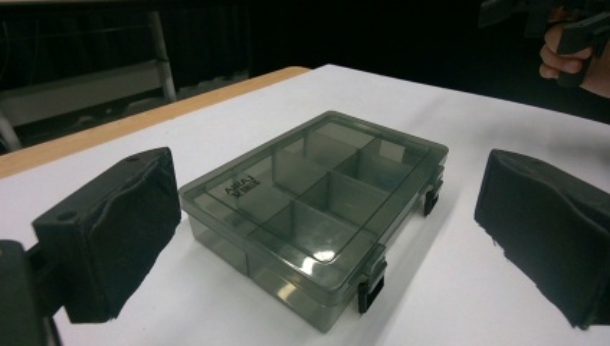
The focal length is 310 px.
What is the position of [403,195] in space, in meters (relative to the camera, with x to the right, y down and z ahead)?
(0.070, 0.016, 0.221)

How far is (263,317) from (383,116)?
36.3 centimetres

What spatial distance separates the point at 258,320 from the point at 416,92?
0.51m

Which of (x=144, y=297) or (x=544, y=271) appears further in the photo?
(x=144, y=297)

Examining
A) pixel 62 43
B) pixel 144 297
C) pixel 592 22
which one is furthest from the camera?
pixel 62 43

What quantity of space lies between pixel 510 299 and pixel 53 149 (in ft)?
1.64

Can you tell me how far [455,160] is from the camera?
0.36 meters

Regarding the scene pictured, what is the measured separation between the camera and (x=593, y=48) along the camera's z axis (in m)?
0.31

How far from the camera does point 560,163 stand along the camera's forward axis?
36.6 cm

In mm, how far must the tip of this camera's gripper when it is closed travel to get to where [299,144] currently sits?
211

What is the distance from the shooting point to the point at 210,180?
23.2 centimetres

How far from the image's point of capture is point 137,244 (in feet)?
0.24

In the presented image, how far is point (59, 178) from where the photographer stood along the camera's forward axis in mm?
305

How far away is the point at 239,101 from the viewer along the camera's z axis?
49.9 centimetres

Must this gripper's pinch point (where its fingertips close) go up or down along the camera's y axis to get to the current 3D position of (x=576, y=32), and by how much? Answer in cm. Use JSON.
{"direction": "up", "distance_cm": 11.1}

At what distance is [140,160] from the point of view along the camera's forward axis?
8.2cm

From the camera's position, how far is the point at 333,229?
0.21 metres

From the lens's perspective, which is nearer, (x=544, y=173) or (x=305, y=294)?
(x=544, y=173)

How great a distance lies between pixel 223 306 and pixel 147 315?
1.78 inches

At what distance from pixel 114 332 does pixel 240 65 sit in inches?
105.79

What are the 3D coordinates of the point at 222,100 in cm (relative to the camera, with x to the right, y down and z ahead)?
(-14.5, -12.8, 54.7)

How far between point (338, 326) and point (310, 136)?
18.4 cm

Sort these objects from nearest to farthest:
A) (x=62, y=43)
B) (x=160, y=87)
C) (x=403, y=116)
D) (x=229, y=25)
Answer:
(x=403, y=116) < (x=62, y=43) < (x=160, y=87) < (x=229, y=25)

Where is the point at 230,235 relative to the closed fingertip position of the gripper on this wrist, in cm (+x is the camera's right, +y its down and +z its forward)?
(-5.1, 4.3, 8.5)

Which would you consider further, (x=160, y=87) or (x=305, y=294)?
(x=160, y=87)

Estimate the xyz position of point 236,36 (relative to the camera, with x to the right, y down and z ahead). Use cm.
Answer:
(-54.7, -109.0, 249.1)

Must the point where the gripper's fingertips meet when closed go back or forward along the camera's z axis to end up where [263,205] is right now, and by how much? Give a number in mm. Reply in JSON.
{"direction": "forward", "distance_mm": 105}
